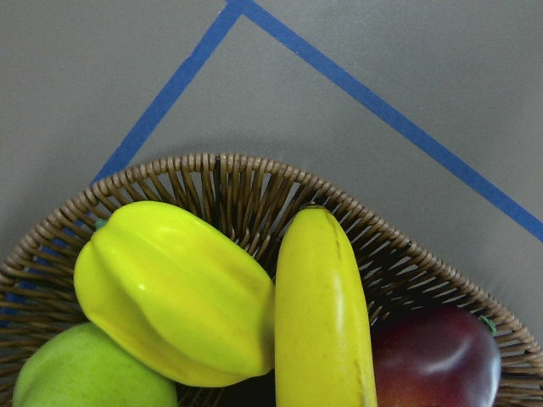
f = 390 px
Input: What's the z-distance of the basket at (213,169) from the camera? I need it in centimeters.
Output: Looks like 18.7 centimetres.
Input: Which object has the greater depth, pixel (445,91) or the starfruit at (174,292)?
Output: Farther: pixel (445,91)
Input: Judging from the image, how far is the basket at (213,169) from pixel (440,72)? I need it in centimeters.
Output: Close to 15.7 centimetres.
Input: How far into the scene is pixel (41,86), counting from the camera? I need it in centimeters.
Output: Roughly 21.5 centimetres.
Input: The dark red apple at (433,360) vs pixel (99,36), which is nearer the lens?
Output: The dark red apple at (433,360).
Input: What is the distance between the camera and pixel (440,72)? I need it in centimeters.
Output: Close to 24.1 centimetres.
